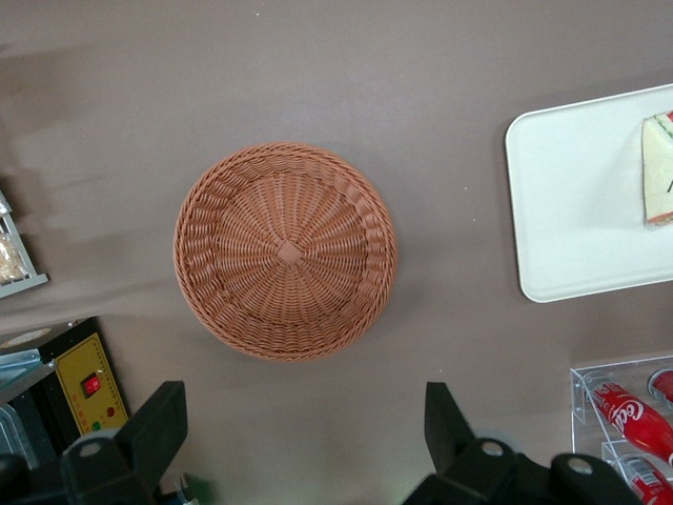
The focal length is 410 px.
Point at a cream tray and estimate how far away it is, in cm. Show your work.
Position in the image: (568, 199)
Opposite edges: (587, 101), (607, 290)
Size in the image = √((607 - 587)² + (290 - 101)²) = 190 px
Real size ≈ 26.7 cm
Distance from the camera = focal length × real size / size in the image = 410 × 26.7 / 190 = 57.6 cm
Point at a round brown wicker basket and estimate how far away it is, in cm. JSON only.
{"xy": [284, 254], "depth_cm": 57.7}
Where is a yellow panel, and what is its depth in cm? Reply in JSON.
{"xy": [88, 384], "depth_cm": 56.0}
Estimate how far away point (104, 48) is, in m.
0.537
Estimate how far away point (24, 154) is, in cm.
56.7
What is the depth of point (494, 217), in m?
0.572
